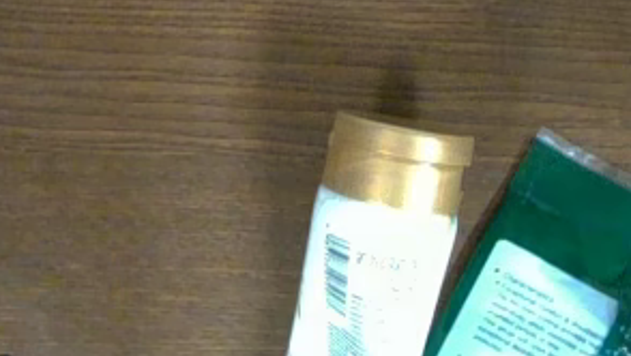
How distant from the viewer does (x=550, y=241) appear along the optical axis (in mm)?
259

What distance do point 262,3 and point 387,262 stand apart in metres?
0.113

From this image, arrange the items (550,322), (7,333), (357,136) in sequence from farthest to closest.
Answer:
(7,333) → (550,322) → (357,136)

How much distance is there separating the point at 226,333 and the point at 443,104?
0.122 m

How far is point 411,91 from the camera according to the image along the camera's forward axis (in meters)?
0.264

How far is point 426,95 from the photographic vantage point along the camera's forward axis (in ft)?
0.864

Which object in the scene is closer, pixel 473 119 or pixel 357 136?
pixel 357 136

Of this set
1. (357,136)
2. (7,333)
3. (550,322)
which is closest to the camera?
(357,136)

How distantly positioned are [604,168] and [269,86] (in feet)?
0.435

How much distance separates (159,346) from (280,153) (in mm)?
88

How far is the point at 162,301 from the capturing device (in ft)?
0.911

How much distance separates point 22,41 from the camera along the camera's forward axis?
0.275m

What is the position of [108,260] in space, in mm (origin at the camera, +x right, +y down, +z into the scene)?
(-78, 31, 278)

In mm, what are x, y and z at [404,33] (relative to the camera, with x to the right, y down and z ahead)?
(34, -55, 262)

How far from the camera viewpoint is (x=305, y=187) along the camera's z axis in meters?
0.270

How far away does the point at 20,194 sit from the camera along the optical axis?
279 millimetres

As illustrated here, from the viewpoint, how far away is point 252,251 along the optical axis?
27.3 centimetres

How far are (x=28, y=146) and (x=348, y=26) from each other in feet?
0.429

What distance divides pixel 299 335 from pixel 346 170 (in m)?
0.060

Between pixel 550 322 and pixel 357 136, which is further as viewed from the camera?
pixel 550 322

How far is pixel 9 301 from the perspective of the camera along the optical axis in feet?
0.926

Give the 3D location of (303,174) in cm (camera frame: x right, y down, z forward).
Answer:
(-0.4, -0.1, 26.9)

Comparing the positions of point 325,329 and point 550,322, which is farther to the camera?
point 550,322
